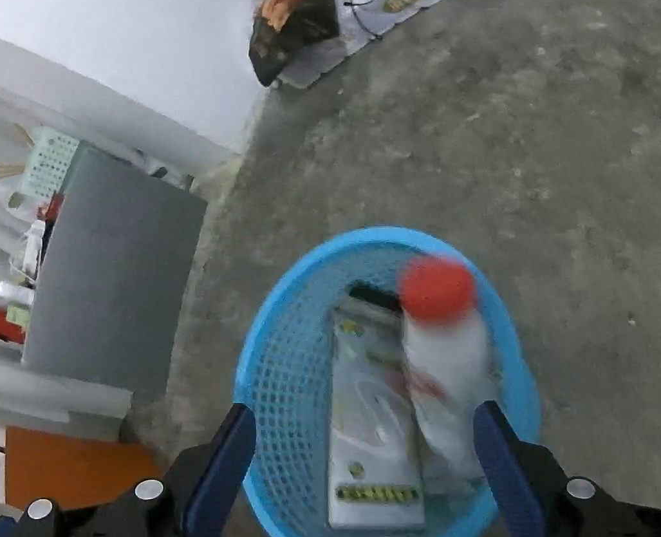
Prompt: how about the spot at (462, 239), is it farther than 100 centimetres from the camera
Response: Nope

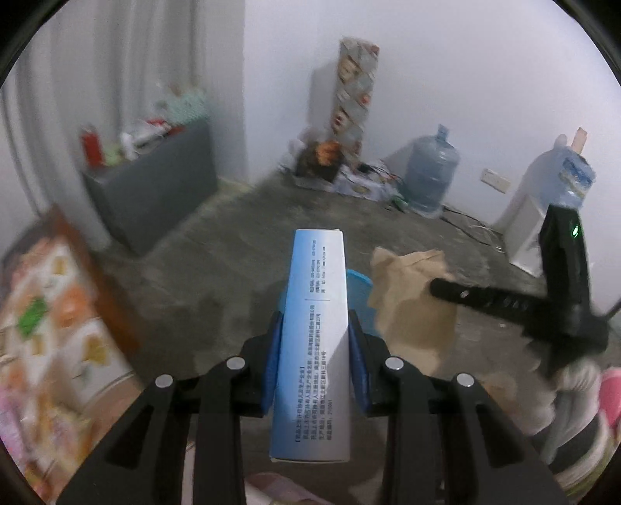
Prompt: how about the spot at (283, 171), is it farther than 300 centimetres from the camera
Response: Nope

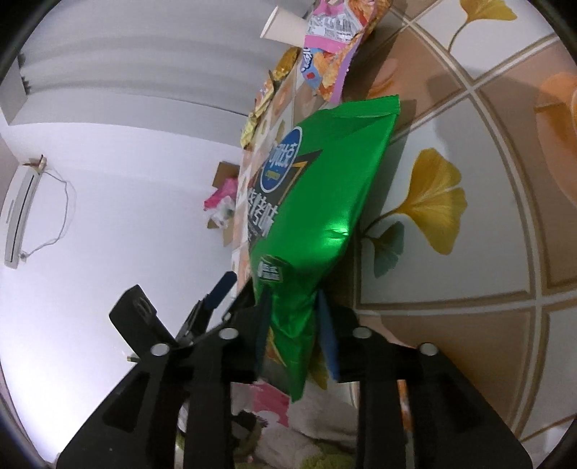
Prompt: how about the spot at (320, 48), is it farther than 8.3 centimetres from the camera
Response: Yep

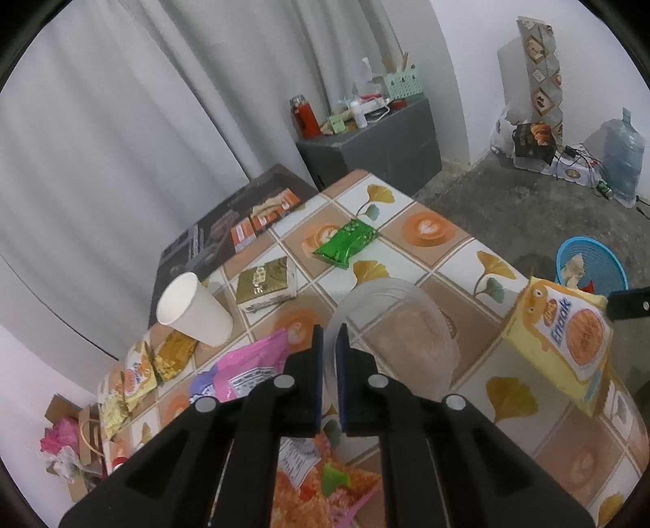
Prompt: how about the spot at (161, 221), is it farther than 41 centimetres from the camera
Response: Yep

